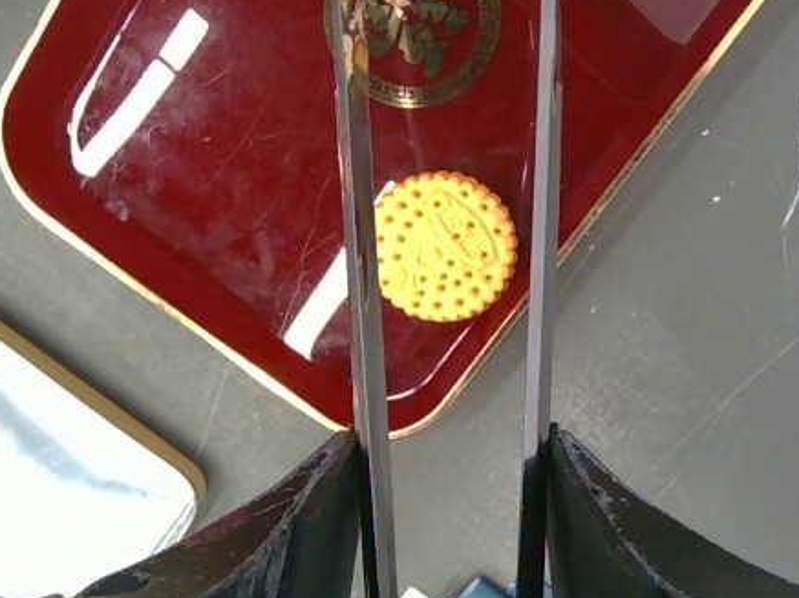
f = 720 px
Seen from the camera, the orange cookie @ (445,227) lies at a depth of 223 millimetres.
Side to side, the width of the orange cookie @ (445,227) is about 44 millimetres.
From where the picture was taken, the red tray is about 232 millimetres away.
